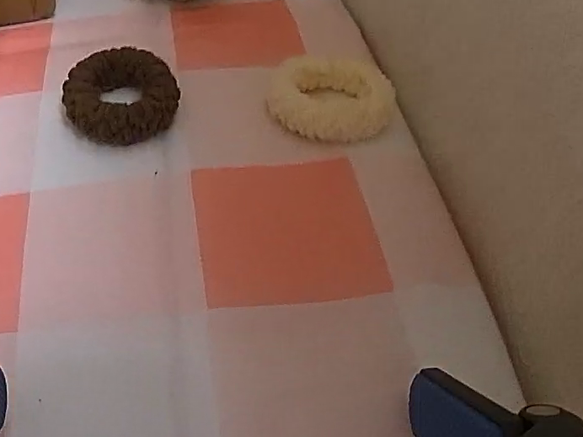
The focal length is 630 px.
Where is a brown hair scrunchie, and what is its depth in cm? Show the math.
Location: (112, 124)
Endpoints: (64, 108), (178, 85)
Apparent size = sqrt((178 - 64)**2 + (108 - 85)**2) = 116 px
True size ~ 4.2 cm
Distance = focal length * true size / apparent size = 630 * 4.2 / 116 = 22.8 cm
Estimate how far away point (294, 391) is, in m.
0.16
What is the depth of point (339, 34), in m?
0.27
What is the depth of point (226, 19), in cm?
27.8
